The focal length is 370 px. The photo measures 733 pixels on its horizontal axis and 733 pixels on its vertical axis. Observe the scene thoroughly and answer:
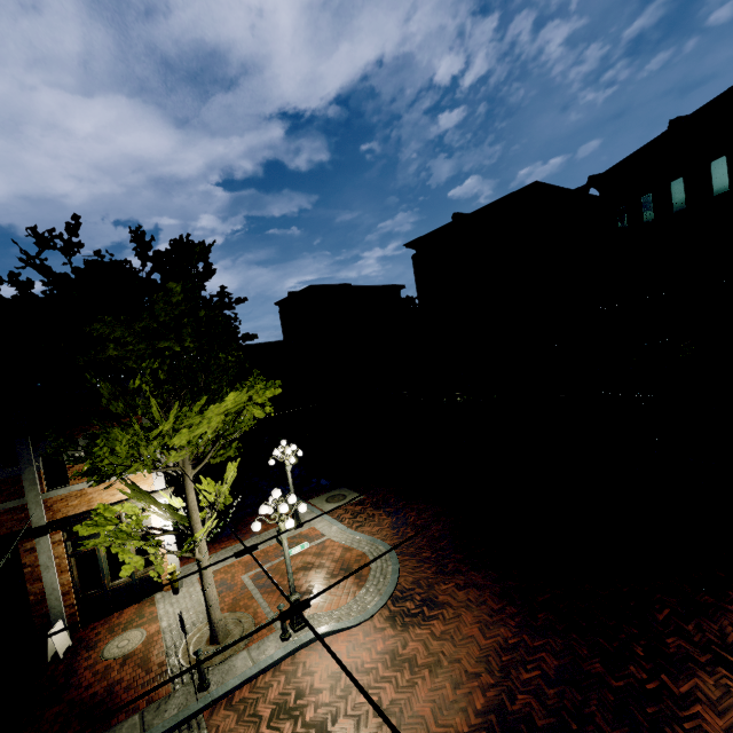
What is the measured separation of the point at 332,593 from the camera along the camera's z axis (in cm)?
1085

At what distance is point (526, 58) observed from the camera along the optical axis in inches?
3073

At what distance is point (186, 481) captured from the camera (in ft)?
30.7

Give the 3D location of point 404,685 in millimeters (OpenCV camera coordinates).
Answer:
(802, 6663, 7656)

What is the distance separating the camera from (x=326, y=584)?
1127 centimetres

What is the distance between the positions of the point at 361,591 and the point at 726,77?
93.5 metres

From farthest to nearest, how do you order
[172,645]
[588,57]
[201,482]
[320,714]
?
[588,57] → [201,482] → [172,645] → [320,714]

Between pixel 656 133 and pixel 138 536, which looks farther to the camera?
pixel 656 133

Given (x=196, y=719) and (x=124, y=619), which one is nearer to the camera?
(x=196, y=719)

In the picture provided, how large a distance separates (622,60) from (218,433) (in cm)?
9789

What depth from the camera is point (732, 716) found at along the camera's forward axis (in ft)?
20.4

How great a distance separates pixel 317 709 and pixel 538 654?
479 cm

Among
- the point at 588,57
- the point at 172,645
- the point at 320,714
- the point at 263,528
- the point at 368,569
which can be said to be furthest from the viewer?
the point at 588,57

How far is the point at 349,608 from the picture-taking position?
398 inches

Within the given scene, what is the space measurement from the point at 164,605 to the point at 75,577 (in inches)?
106

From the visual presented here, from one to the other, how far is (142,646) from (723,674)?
1314cm

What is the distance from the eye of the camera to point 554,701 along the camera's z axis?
6887mm

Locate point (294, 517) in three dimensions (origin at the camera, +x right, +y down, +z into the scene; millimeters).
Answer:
(-2945, 6196, 15078)

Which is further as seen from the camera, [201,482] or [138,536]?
[201,482]

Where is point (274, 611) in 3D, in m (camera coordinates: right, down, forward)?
(-2.61, 6.92, 10.37)

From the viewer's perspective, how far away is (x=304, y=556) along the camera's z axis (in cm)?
1298

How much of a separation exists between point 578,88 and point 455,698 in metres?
102

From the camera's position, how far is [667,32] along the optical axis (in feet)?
205
